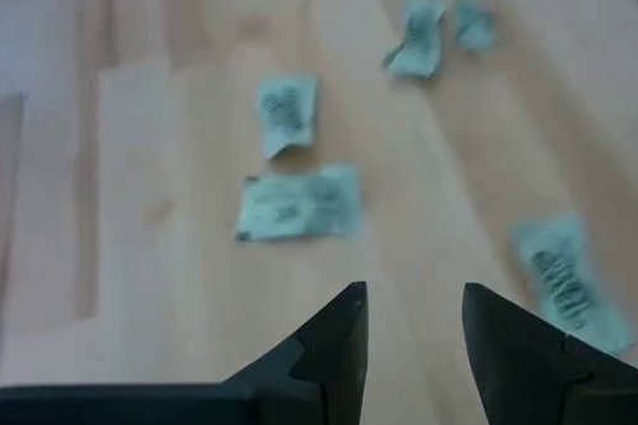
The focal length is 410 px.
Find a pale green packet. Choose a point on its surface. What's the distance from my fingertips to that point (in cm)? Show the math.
Where the fingertips would meet: at (417, 300), depth ≈ 11.0 cm
Pale green packet: at (549, 240), depth ≈ 16.8 cm
Ahead = object depth − fingertip depth = 16.8 − 11.0 = 5.8 cm
Right of the fingertips ≈ 6.0 cm
Down from the fingertips ≈ -1.5 cm
Total distance = √(ahead² + right² + down²) = √(5.8² + 6.0² + (-1.5)²) = 8.5 cm
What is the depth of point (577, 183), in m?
0.188
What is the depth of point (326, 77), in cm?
22.8
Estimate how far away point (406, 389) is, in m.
0.158
